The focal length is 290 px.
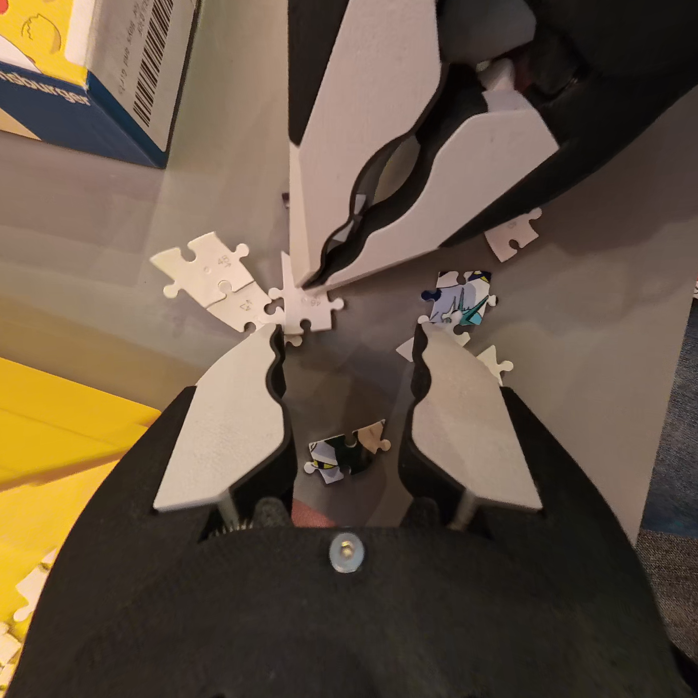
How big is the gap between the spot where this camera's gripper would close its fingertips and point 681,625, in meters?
1.641

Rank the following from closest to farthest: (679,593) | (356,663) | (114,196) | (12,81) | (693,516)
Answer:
(356,663) < (12,81) < (114,196) < (693,516) < (679,593)

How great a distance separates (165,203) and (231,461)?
0.133 metres

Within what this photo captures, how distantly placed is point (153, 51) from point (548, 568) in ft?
0.659

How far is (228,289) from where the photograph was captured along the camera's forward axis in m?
0.139

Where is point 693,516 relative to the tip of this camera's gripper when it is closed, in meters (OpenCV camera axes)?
(0.237, 0.126, 0.059)

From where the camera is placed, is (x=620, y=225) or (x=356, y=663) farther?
(x=620, y=225)

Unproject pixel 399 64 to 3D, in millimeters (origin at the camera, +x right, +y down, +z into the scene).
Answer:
(11, -64, 66)

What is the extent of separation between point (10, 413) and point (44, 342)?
0.067m

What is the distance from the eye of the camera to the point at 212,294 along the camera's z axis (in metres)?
0.138

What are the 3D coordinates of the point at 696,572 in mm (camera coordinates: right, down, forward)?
(1132, 730, 956)

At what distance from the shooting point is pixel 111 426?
106mm

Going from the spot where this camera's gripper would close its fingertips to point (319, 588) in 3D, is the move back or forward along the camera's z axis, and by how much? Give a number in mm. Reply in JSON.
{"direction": "back", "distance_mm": 98}

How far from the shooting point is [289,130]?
0.078 metres

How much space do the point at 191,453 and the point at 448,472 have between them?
0.196 feet

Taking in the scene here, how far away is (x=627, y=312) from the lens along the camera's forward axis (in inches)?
6.25

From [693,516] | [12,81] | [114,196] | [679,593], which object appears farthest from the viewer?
[679,593]

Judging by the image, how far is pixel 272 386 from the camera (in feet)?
0.315

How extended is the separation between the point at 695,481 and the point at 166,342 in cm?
33.3

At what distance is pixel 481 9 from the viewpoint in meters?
0.068

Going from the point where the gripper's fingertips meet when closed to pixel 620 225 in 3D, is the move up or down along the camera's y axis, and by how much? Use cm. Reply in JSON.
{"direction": "up", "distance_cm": 5.5}

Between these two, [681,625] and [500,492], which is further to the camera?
[681,625]

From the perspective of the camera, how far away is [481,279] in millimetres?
149

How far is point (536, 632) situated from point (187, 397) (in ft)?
0.293

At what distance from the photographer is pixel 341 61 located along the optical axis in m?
0.066

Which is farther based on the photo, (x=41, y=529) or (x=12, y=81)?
(x=41, y=529)

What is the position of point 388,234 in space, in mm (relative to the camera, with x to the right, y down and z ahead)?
(14, -40, 102)
